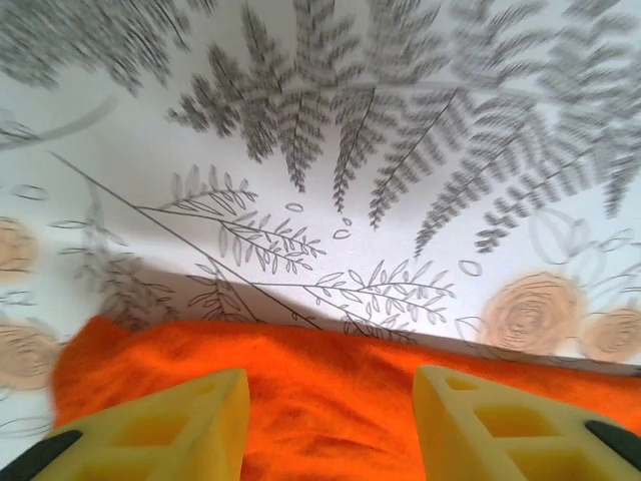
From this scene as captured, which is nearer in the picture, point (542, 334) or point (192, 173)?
point (192, 173)

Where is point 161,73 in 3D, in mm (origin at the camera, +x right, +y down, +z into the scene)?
(-41, -42, 97)

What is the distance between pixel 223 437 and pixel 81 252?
0.074m

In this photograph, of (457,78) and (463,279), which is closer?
(457,78)

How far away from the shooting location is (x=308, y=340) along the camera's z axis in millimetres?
130

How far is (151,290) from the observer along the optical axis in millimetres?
121

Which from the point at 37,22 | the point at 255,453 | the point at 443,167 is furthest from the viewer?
the point at 255,453

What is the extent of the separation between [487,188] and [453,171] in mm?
13

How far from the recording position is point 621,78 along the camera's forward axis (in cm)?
11.1

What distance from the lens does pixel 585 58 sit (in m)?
0.108

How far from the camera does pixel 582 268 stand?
136 millimetres

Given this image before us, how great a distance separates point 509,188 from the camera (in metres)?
0.121

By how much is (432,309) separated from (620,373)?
94mm

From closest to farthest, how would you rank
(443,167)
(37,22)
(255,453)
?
(37,22) < (443,167) < (255,453)

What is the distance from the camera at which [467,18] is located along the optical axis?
3.94 inches

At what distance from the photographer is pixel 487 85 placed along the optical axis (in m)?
0.107

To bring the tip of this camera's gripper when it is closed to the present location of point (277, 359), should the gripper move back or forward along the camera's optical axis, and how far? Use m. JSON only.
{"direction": "forward", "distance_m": 0.031}

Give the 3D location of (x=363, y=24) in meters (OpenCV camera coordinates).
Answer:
(0.010, -0.055, 0.098)

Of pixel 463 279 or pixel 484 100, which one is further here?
pixel 463 279

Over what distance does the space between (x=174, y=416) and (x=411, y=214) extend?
0.275 ft

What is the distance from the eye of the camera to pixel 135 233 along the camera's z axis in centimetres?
11.3

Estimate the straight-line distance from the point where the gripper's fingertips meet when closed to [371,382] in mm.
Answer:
47

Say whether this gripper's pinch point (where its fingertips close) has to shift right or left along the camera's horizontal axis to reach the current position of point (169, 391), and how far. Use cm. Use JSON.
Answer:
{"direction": "left", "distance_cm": 3.3}

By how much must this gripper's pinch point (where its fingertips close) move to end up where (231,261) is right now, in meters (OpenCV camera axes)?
(-0.030, -0.028, 0.026)

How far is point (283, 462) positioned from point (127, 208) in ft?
0.352

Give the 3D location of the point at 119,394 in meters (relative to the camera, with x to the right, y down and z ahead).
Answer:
(-0.055, 0.041, 0.105)

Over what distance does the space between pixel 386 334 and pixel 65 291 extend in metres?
0.104
